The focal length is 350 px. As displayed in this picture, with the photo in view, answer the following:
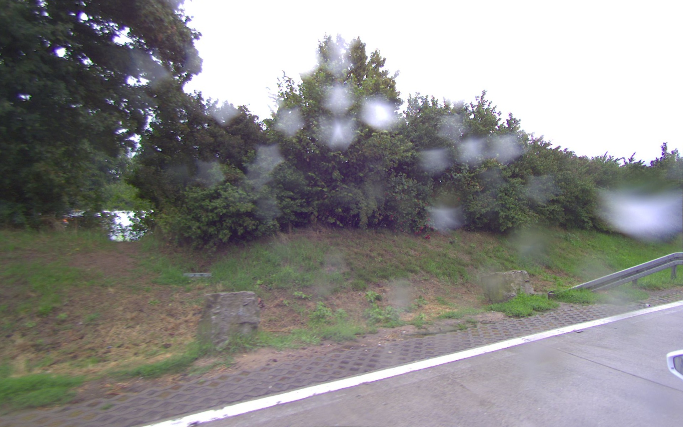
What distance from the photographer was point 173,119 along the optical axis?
8291 mm

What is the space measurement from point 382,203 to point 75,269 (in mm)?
7054

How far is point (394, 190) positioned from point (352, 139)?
75.3 inches

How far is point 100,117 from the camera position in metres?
6.41

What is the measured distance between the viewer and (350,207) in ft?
31.3

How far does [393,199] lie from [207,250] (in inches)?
206

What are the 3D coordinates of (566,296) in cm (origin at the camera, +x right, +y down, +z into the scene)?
(454, 157, 716)

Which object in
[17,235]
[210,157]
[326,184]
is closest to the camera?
[17,235]

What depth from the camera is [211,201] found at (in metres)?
7.38

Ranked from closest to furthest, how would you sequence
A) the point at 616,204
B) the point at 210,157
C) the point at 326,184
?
1. the point at 210,157
2. the point at 326,184
3. the point at 616,204

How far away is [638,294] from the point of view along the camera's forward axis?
7.45 m

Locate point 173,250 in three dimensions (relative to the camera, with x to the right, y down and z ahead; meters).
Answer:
(-3.70, 0.73, 7.61)

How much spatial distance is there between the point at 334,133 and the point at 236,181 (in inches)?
108

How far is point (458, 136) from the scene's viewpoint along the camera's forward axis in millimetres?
11841

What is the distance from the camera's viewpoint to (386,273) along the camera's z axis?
8.18m

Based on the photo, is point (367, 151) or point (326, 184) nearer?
point (367, 151)

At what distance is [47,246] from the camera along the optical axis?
20.3 ft

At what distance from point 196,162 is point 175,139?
751mm

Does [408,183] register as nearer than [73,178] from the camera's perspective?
No

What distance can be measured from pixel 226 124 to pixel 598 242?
1419 cm

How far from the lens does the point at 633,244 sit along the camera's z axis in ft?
48.4

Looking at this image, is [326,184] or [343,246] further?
[326,184]

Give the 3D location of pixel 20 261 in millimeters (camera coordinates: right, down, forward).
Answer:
(-5185, 694, 5604)
